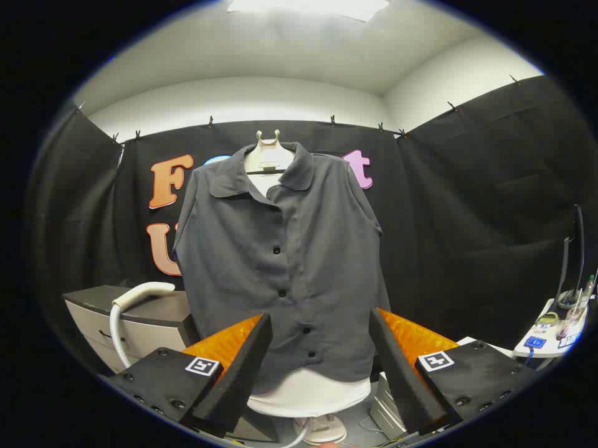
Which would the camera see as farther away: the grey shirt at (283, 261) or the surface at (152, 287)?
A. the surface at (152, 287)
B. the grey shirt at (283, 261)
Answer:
A
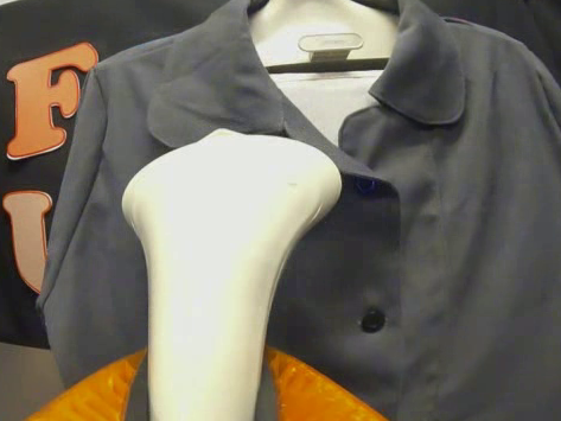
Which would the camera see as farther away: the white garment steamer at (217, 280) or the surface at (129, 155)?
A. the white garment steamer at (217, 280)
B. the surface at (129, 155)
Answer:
B
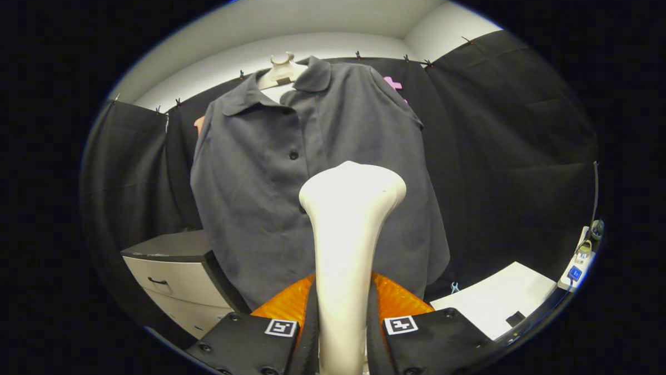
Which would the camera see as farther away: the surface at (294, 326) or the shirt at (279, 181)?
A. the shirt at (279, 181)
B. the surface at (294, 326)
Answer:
A
